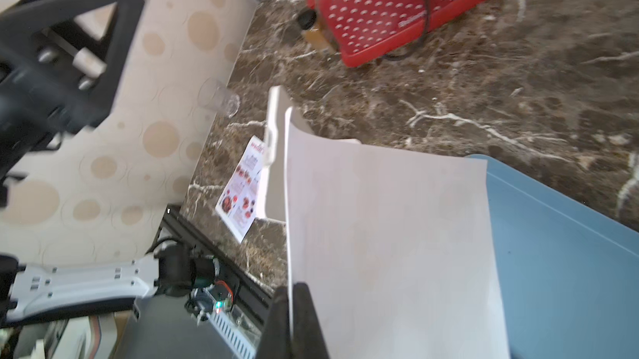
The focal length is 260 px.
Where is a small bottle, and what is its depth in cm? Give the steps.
Position in the image: (314, 32)
Edge pixels: (301, 11), (326, 50)
Apparent size = √((326 − 301)² + (50 − 11)²) = 46 px
Actual size ≈ 9.2 cm
Distance from the camera = focal length × actual size ÷ apparent size = 260 × 9.2 ÷ 46 = 52.0 cm
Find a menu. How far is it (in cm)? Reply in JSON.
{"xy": [234, 206], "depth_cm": 64.2}
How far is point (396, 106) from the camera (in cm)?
46.0
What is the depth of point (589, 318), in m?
0.267
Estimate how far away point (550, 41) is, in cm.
35.3
